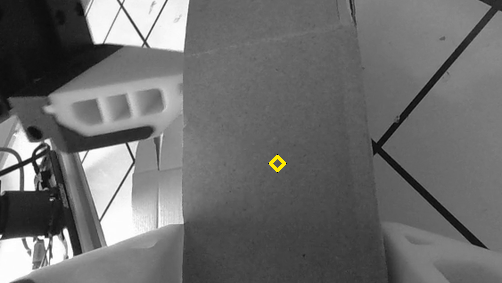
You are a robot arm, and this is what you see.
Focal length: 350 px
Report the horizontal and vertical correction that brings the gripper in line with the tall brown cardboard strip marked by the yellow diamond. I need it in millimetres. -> Left: 1 mm and up: 23 mm.
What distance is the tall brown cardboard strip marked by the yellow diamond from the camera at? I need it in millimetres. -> 86 mm.
